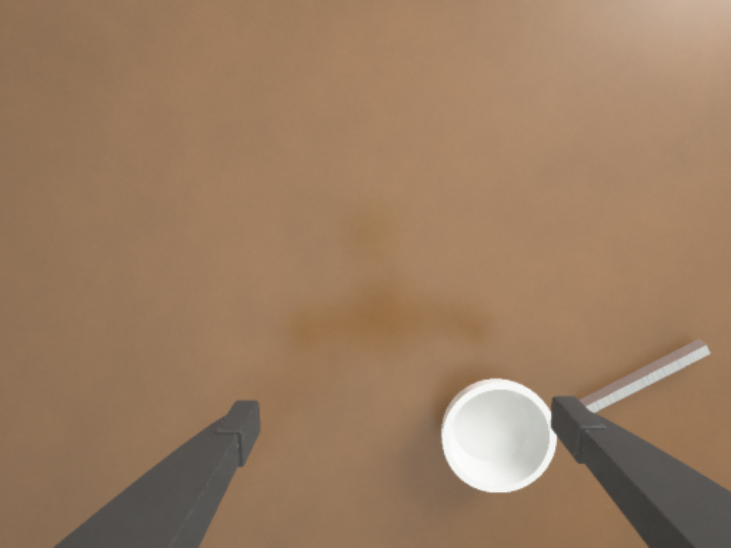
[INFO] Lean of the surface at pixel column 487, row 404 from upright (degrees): 90
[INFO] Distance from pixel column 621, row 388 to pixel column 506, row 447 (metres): 0.062
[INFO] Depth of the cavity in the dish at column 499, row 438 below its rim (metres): 0.015
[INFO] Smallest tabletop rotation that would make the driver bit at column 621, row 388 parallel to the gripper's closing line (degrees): 27
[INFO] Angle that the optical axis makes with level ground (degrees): 85
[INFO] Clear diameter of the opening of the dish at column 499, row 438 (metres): 0.046
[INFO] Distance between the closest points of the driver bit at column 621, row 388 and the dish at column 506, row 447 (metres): 0.011
